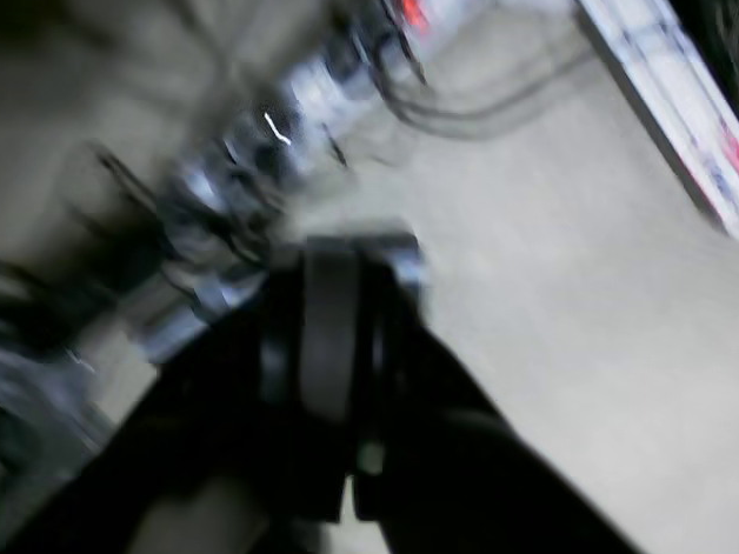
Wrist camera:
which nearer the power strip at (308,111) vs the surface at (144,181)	the power strip at (308,111)
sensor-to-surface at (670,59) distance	62.0cm
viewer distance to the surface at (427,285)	75.4cm
